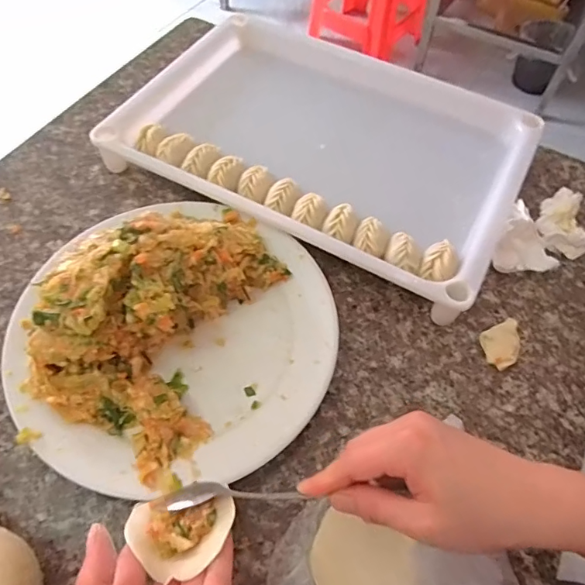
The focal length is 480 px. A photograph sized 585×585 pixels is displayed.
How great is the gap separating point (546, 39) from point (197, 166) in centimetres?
172.0

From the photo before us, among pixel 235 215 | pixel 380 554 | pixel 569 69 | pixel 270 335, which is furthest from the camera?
pixel 569 69

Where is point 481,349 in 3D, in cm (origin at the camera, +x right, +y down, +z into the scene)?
(15.7, 4.8, 39.9)

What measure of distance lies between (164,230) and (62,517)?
0.209 meters

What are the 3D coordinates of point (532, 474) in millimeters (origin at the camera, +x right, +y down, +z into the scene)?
(132, 100, 264)

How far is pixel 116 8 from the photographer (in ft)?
6.766

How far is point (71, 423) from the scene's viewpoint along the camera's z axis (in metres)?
0.335

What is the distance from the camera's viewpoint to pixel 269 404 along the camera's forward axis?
35.5 cm

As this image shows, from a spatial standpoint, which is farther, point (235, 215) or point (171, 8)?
point (171, 8)

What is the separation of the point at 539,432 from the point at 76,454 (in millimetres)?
337

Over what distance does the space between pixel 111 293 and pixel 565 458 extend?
1.144ft

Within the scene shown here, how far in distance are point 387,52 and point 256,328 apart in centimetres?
169.8

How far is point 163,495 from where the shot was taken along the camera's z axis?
0.309m

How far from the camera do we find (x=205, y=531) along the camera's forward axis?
0.285m

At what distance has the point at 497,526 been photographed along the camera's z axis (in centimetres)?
24.8

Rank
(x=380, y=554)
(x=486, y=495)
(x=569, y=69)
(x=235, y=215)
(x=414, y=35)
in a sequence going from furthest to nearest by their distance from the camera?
1. (x=414, y=35)
2. (x=569, y=69)
3. (x=235, y=215)
4. (x=380, y=554)
5. (x=486, y=495)

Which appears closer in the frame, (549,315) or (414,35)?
(549,315)

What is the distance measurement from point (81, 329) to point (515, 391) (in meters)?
0.328

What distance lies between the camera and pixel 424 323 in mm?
413

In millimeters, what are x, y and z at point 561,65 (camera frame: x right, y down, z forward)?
(857, -724, 1533)

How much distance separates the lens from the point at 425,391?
38.1 cm

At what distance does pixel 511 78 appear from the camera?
1787 mm

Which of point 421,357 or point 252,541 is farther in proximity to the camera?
point 421,357
